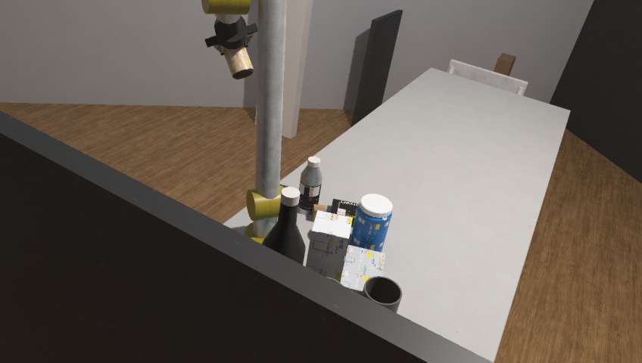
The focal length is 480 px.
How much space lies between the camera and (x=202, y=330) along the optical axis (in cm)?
32.7

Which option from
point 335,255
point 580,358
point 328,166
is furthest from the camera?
point 580,358

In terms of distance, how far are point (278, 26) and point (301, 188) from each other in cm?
43.7

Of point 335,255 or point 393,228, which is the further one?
point 393,228

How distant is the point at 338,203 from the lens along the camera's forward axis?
4.050ft

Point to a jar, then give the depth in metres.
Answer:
(372, 222), 1.052 metres

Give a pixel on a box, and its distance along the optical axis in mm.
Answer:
(328,243), 891 mm

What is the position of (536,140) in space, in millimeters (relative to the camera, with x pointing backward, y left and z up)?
(-1801, -809, 155)

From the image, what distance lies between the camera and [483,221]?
4.289ft

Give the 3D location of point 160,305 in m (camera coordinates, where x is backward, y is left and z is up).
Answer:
(-0.341, 0.115, -0.088)

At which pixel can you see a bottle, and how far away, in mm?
(310, 186), 1171 mm

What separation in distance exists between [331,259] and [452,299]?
0.315 m

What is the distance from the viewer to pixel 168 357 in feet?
1.212

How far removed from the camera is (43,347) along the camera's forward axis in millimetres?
501

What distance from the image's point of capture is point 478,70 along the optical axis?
257.6cm

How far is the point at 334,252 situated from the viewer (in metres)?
0.899

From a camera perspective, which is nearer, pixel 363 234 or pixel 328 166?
pixel 363 234

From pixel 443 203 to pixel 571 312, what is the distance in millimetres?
1431

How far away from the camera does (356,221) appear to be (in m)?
1.085

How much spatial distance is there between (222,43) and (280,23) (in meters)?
0.207
